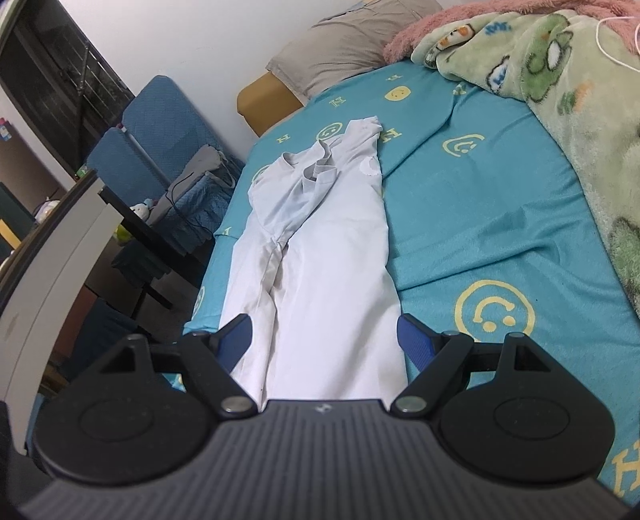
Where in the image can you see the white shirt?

(332, 256)

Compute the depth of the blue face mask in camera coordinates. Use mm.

There isn't a blue face mask in this view.

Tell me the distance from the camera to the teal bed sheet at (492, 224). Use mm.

approx. 280 millimetres

